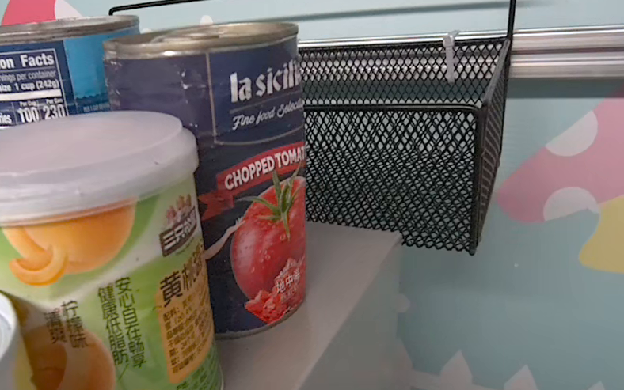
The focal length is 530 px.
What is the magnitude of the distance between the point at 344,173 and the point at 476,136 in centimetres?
7.8

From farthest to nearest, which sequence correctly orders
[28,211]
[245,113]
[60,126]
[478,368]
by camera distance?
[478,368], [245,113], [60,126], [28,211]

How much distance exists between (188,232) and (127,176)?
0.028m

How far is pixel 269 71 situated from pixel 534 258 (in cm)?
36.7

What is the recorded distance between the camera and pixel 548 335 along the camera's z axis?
0.493 m

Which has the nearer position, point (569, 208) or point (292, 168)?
point (292, 168)

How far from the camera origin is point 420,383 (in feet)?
1.829

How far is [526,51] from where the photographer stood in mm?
413

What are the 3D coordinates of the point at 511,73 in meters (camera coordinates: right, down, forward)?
(0.143, -0.080, 0.418)

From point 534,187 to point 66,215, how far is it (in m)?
0.422

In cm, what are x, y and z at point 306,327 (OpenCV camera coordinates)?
(-0.3, 5.3, 21.8)

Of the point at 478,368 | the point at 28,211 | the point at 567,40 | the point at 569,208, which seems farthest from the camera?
the point at 478,368

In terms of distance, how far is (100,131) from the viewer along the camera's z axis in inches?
5.98

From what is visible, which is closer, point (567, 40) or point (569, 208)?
point (567, 40)

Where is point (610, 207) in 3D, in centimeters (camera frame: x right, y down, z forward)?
(23.4, 1.3, 44.8)

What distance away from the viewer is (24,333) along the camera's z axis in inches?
4.95

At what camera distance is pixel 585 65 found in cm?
39.9

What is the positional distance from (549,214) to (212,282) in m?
0.354

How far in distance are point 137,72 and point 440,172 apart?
18.2 centimetres

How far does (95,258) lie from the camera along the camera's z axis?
4.93 inches

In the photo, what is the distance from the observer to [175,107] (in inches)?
7.09

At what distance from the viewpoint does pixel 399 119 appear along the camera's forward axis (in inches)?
11.92

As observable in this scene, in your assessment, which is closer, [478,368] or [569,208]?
[569,208]
